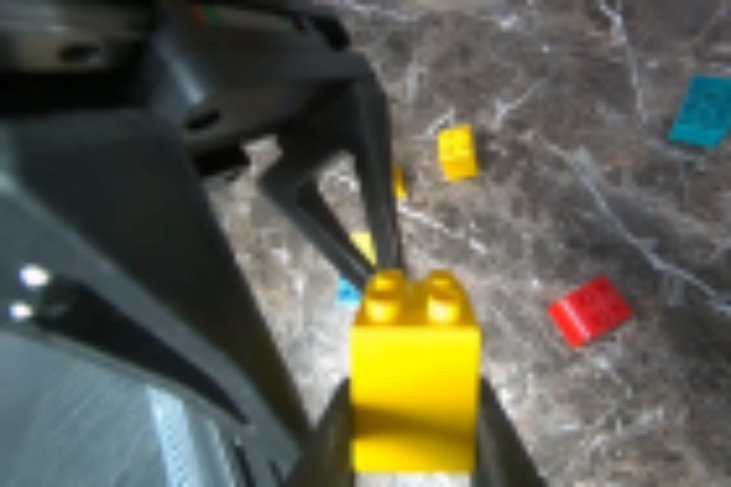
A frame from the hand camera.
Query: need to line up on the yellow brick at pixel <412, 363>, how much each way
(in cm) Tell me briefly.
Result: You'd go 0.1 centimetres right and 2.4 centimetres up.
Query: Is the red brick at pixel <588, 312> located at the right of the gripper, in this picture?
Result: Yes
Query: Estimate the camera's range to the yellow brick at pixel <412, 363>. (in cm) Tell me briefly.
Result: 7.6 centimetres.
